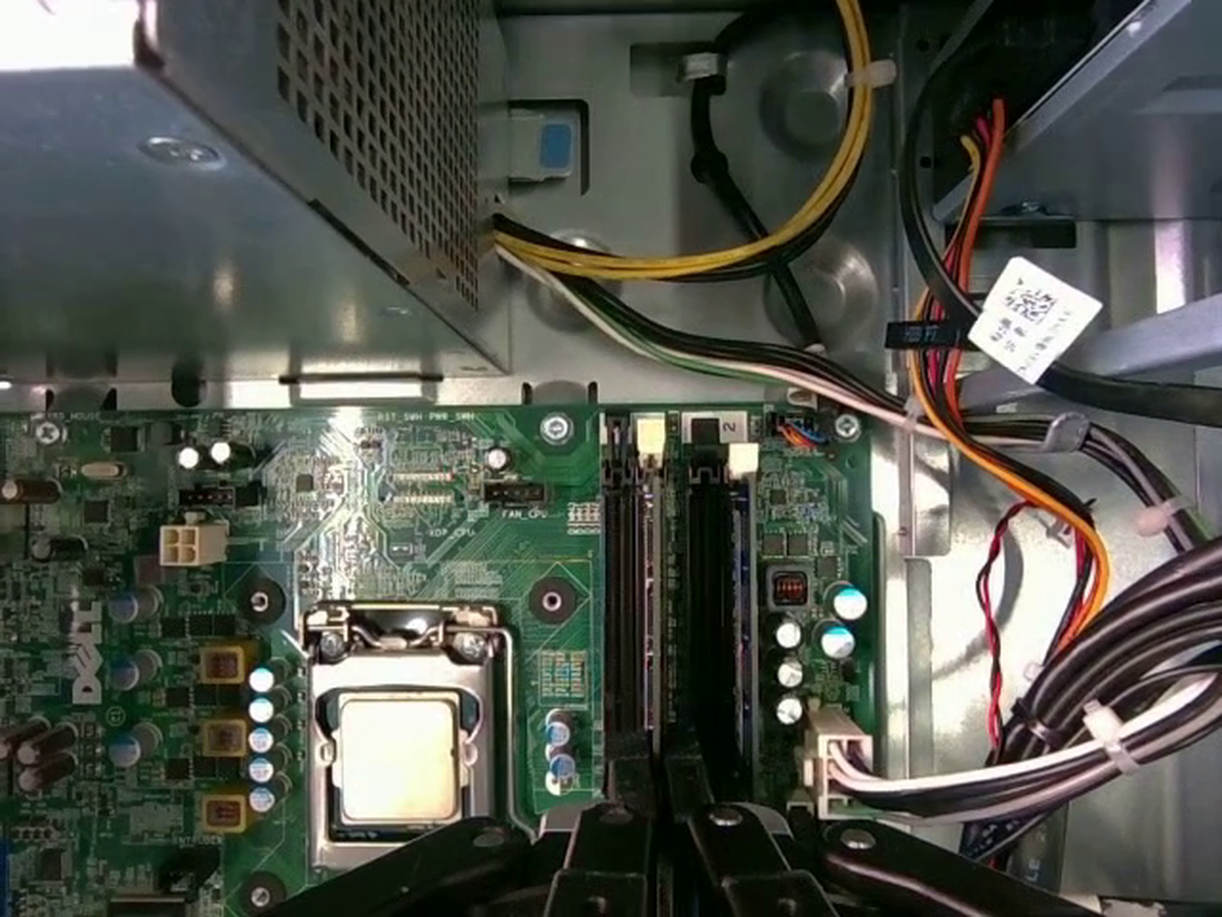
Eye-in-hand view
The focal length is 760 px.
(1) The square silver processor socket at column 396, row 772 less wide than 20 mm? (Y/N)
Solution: N
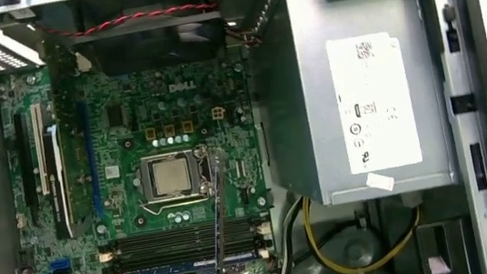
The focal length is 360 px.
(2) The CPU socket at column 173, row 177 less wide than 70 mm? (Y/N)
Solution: Y
